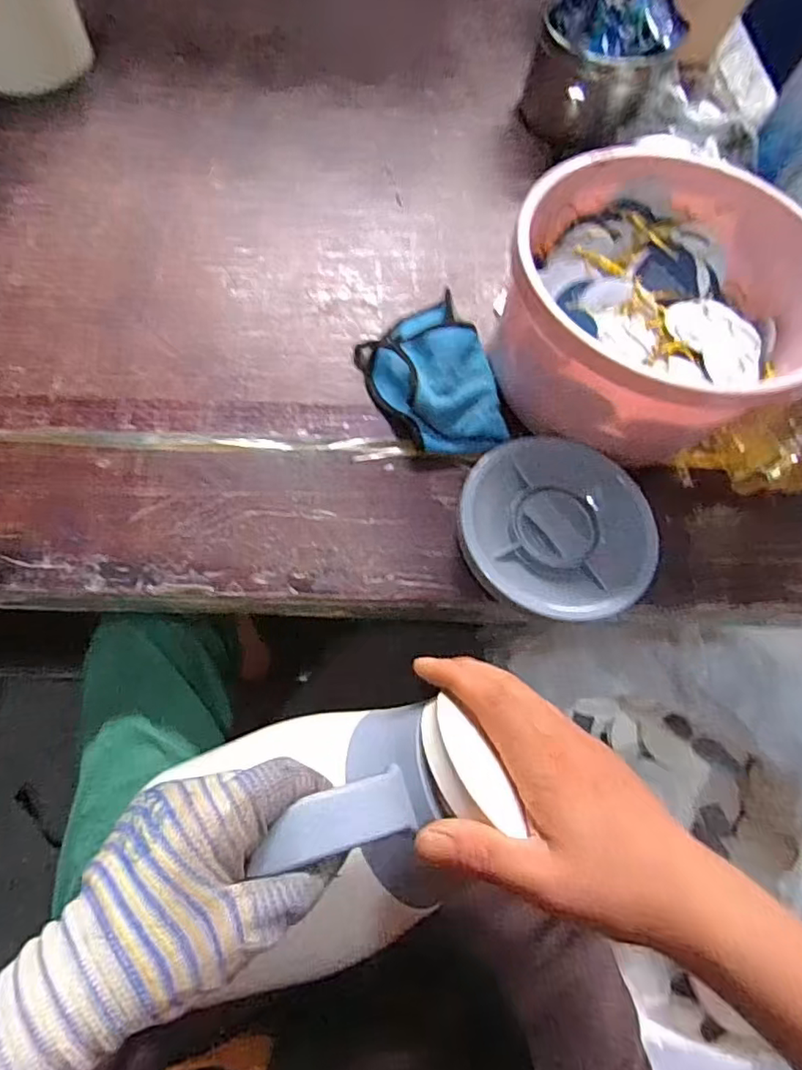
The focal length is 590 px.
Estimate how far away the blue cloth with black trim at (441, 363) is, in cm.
49.4
